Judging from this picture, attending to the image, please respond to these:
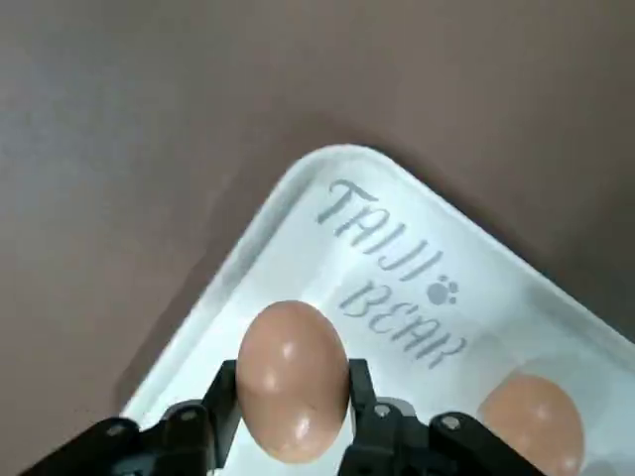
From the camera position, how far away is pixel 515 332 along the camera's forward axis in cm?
19.5

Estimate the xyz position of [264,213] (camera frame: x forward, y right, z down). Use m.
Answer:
(0.174, -0.025, -0.012)

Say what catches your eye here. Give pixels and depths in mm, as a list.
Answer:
- cream-white tray (396, 227): 183 mm
- egg (293, 377): 131 mm

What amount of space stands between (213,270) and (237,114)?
77 millimetres

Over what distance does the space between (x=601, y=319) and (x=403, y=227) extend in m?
0.12

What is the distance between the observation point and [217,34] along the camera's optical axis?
0.17m

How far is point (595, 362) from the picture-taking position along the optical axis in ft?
0.65

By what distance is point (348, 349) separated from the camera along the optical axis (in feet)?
0.65

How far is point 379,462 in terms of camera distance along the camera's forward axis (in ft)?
0.26

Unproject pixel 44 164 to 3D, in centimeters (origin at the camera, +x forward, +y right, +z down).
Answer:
(18.3, -13.2, -3.6)

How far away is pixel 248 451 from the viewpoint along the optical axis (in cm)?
21.5

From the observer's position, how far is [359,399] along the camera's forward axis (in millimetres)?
118

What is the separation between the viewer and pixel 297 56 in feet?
0.56

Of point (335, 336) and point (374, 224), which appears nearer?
point (335, 336)

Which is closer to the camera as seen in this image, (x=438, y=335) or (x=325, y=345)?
(x=325, y=345)

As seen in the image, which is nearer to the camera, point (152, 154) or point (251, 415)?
point (251, 415)

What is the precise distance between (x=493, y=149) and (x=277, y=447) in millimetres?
156

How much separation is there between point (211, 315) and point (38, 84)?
13.5 cm
